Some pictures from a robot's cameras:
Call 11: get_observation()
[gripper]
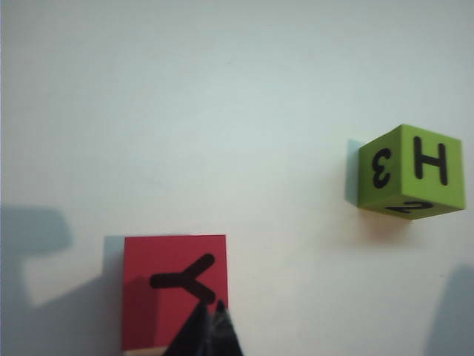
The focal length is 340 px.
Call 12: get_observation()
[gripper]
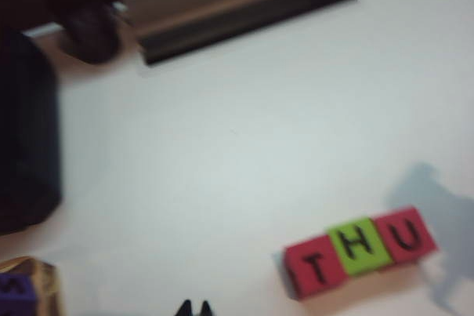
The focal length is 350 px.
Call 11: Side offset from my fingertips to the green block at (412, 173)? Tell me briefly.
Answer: 11.9 cm right, more or less.
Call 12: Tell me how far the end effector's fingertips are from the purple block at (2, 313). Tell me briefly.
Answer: 34.4 cm in a straight line.
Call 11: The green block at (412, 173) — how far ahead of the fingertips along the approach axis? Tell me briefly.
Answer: It's 13.2 cm.
